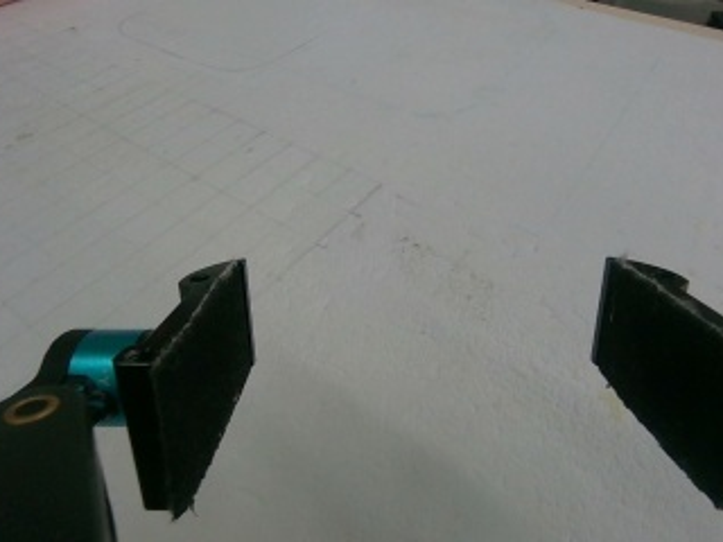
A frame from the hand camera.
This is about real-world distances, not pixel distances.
need distance the spot at pixel (660, 206) to the spot at pixel (231, 441)
Going straight from the spot at pixel (660, 206) to the spot at pixel (231, 441) covers 206 millimetres.
When you look at this photo, can you tell me which of the two, the spot at pixel (369, 68) or the spot at pixel (579, 477), is positioned farther away from the camera that took it?
Between the spot at pixel (369, 68) and the spot at pixel (579, 477), the object deeper in the scene is the spot at pixel (369, 68).
Estimate the distance from the camera to the spot at pixel (660, 206).
The photo places the spot at pixel (660, 206) at a depth of 220 millimetres.
